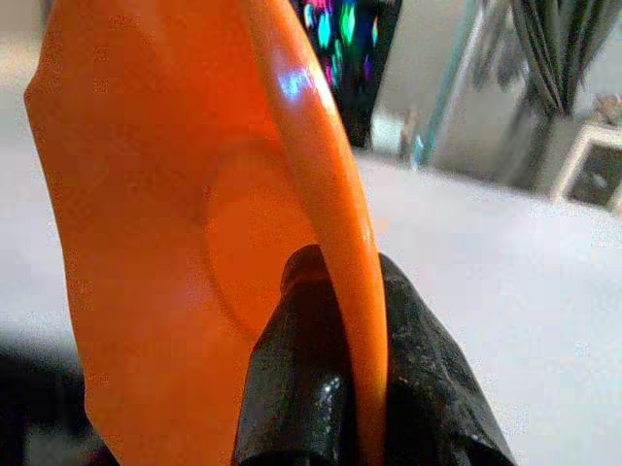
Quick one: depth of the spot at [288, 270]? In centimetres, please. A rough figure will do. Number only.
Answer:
8
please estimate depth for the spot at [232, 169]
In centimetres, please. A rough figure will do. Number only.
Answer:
14
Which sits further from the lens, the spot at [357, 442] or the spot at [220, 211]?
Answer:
spot at [220, 211]
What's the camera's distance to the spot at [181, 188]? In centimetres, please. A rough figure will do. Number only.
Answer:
15
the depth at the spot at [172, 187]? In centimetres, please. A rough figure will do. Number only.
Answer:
15
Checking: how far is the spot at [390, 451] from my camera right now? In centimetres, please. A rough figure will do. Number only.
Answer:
6
